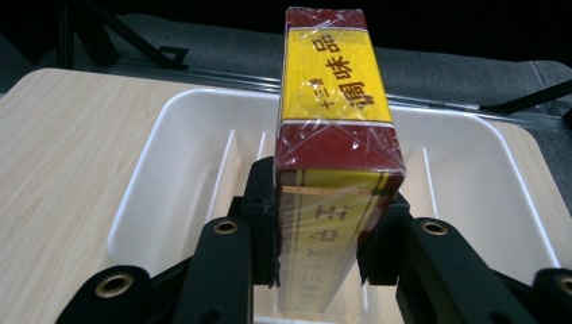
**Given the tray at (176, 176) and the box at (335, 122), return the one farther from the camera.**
the tray

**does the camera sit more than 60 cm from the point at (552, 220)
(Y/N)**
N

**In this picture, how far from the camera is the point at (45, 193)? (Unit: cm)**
around 26.5 cm

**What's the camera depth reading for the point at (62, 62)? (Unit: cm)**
around 117.0 cm

